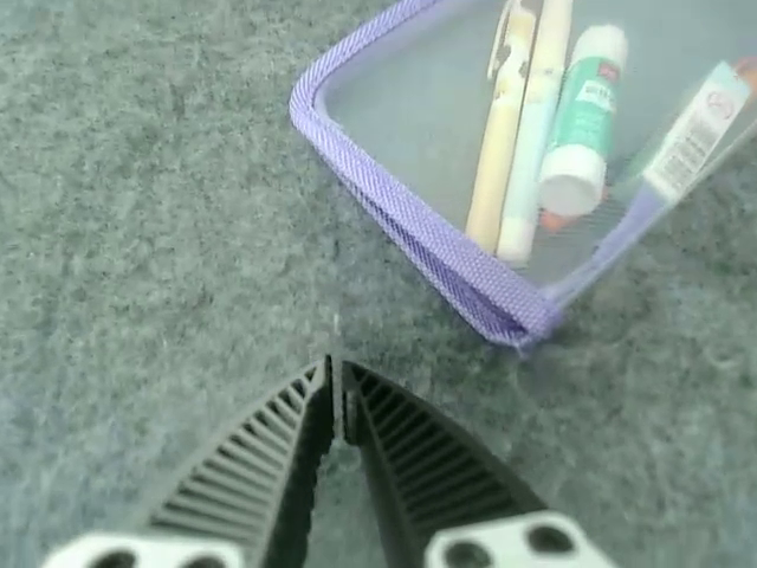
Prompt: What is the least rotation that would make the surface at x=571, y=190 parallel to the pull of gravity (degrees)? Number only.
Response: 6

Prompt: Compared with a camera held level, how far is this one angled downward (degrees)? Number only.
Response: 68

